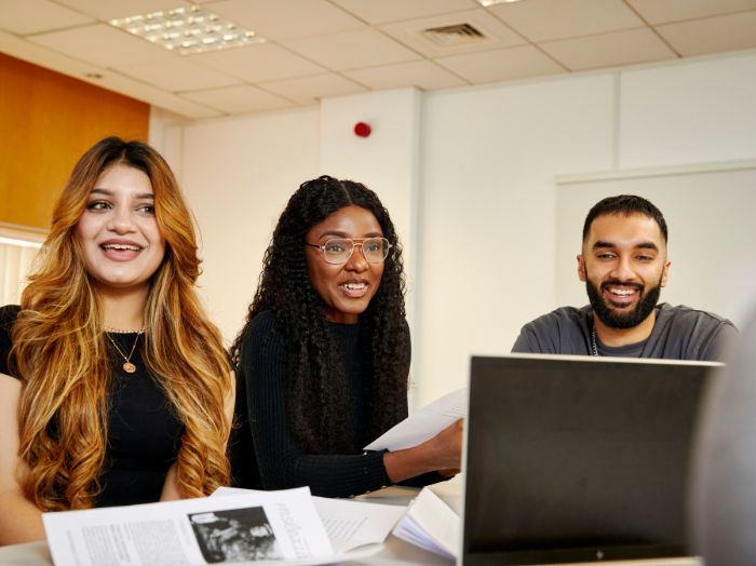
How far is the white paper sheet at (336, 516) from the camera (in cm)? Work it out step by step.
Edges: (212, 496), (400, 518)
Physical size ≈ 30.6 cm
Size in pixels = √((400 − 212)² + (518 − 496)²) = 189 px
Focal length ≈ 860 px
Distance from the camera = focal length × physical size / size in pixels = 860 × 30.6 / 189 = 139.2 cm
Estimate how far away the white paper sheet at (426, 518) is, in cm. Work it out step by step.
Edges: (401, 518), (457, 555)
Physical size ≈ 9.8 cm
Size in pixels = √((457 − 401)² + (555 − 518)²) = 67 px
Distance from the camera = focal length × physical size / size in pixels = 860 × 9.8 / 67 = 125.8 cm
